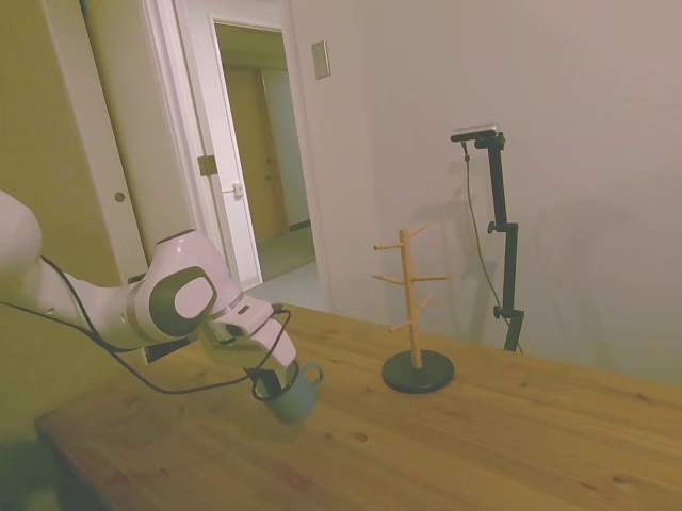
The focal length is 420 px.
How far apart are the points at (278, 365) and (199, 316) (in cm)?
15.4
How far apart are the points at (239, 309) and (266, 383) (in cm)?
15.7
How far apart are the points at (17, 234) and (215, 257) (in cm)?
26.8
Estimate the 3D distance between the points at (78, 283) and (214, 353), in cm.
26.4
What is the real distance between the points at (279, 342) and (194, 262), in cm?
17.8
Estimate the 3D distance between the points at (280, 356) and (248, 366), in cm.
11.1
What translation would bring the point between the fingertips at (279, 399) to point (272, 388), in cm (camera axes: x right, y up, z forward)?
-0.9, 3.0, -2.6
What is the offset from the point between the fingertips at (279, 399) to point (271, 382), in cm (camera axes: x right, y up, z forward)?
-1.1, 4.0, -2.9
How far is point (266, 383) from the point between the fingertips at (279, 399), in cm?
5.4
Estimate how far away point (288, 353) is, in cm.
65.7
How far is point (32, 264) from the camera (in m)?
0.44
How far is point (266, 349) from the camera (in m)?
0.64
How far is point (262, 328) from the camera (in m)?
0.65
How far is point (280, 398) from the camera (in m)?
0.75
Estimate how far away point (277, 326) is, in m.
0.66
